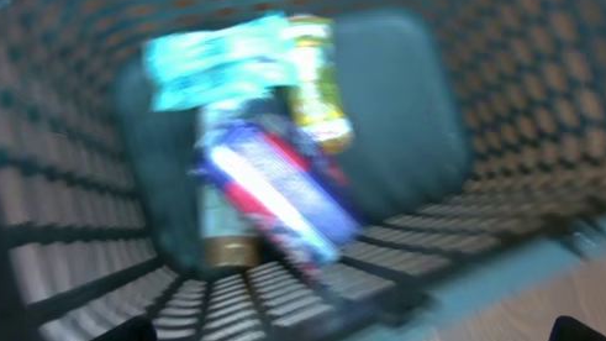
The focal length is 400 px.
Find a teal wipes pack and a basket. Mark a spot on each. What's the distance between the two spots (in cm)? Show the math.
Teal wipes pack: at (221, 66), depth ~ 38.0 cm
Basket: at (533, 99), depth ~ 37.9 cm
Difference in the image plane ~ 29.8 cm
Depth difference = 38.0 - 37.9 = 0.1 cm
Distance = sqrt(difference in the image plane**2 + depth difference**2) = sqrt(29.8**2 + 0.1**2) = 29.8 cm
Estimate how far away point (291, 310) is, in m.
0.211
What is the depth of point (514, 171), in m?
0.402
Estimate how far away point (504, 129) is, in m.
0.417
